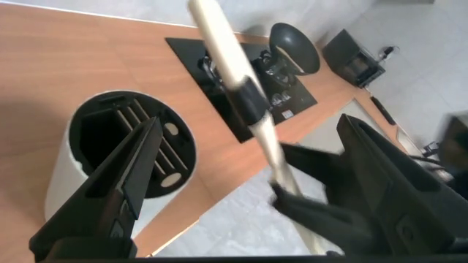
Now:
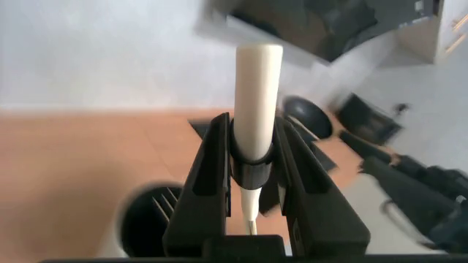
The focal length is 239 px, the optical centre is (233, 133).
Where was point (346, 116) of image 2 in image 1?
[332, 54]
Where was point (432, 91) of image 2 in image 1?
[423, 36]
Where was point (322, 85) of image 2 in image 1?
[315, 15]
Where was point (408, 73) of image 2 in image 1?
[405, 12]
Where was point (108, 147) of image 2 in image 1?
[65, 55]
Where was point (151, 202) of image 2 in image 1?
[113, 113]
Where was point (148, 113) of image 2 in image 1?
[114, 21]
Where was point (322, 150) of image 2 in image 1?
[304, 85]
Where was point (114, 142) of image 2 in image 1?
[72, 50]
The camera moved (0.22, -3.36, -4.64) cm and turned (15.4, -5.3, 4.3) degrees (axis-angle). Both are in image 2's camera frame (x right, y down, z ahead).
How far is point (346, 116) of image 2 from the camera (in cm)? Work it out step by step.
Match in image 1: (332, 54)
Lens distortion: small
Corrected for the turn = (332, 54) rotated by (-15.4, 5.3, -4.3) degrees = (349, 111)
Parallax in y = 111 - 116 = -5 px, too small to triangulate
Estimated depth ~ 175.2 cm
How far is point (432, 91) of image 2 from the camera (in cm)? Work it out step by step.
Match in image 1: (423, 36)
Lens distortion: small
Corrected for the turn = (423, 36) rotated by (-15.4, 5.3, -4.3) degrees = (439, 86)
Parallax in x = 439 - 432 = 7 px, too small to triangulate
Estimated depth ~ 164.4 cm
